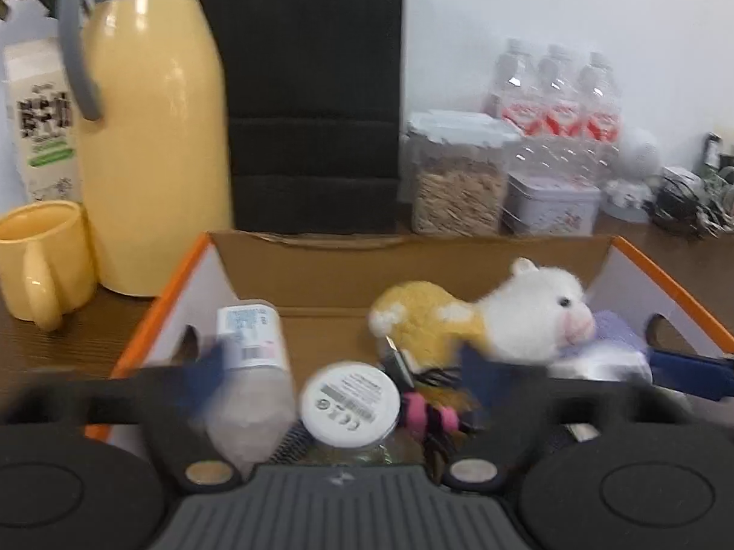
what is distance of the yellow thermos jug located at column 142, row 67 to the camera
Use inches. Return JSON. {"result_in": 11.6}
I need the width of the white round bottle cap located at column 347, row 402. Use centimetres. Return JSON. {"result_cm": 4.1}
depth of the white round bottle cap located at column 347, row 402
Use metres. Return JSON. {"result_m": 0.173}
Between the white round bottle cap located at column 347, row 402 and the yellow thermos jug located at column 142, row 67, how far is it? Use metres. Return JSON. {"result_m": 0.269}
